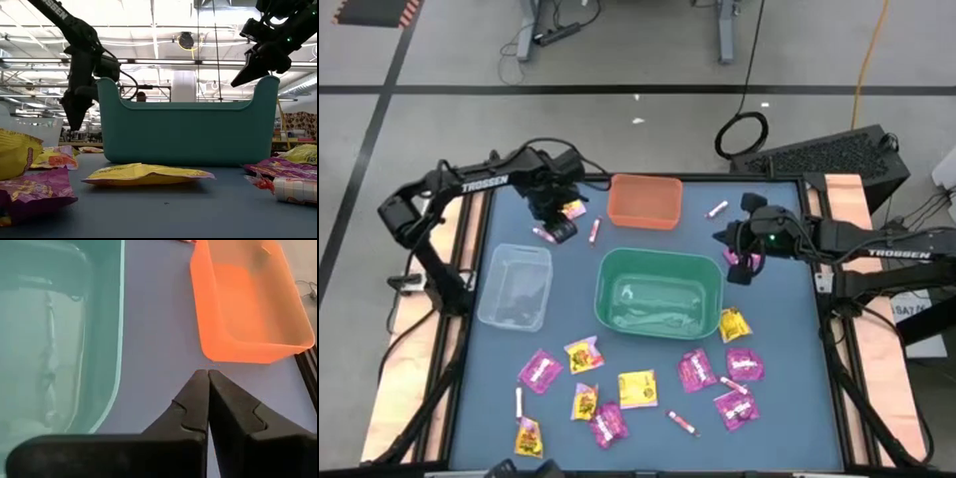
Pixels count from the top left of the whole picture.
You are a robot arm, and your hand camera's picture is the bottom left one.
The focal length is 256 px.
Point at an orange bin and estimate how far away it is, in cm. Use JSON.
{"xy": [245, 297], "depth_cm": 39.1}
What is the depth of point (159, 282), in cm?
34.7
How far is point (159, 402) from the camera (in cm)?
27.0
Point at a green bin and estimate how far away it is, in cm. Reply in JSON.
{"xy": [25, 329], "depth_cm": 25.0}
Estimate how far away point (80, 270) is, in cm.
30.2
